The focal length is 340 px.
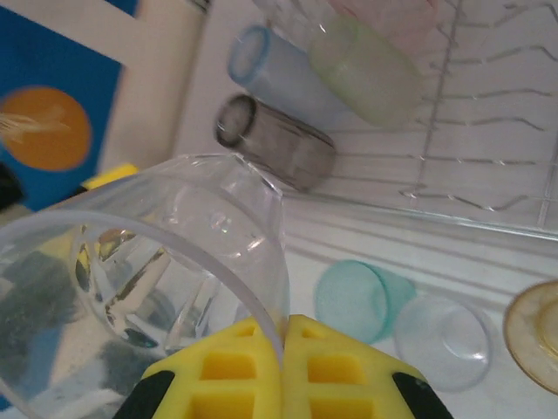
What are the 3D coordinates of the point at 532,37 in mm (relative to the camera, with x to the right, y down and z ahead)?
(246, -165, 328)

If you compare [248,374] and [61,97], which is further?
[61,97]

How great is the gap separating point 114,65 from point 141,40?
0.300ft

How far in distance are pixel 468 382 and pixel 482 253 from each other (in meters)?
0.12

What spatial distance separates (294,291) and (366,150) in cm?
21.2

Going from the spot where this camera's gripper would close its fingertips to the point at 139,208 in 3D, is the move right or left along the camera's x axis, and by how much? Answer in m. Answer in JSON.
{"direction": "left", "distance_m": 0.031}

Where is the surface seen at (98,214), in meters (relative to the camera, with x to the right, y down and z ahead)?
(-0.035, 0.001, 0.066)

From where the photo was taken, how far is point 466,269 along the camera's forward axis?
331 mm

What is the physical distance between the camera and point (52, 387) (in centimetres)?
10.5

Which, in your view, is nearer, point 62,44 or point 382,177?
point 382,177

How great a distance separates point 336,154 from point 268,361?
1.377 feet

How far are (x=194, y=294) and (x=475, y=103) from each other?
351 millimetres

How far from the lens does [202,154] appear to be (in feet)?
2.29

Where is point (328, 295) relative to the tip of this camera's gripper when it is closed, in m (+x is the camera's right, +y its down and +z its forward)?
(0.046, 0.047, 0.227)

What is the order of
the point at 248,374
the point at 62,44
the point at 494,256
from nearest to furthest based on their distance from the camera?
the point at 248,374 < the point at 494,256 < the point at 62,44

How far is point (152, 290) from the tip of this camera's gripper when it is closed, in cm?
6.7

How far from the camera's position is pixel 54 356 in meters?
0.11

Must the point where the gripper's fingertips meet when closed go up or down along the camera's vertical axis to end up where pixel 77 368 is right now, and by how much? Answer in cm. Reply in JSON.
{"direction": "down", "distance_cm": 1.8}

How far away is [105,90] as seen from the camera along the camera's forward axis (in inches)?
29.01

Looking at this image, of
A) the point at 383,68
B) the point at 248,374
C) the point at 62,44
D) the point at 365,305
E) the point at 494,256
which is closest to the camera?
the point at 248,374

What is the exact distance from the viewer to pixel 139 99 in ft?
2.59

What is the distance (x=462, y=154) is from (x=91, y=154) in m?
0.70

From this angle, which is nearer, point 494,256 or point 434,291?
point 494,256

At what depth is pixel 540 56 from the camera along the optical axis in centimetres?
32.1

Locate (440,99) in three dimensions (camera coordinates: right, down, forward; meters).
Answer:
(0.182, -0.123, 0.378)

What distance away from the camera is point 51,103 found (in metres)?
0.67

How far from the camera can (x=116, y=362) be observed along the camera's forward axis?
11.9 cm
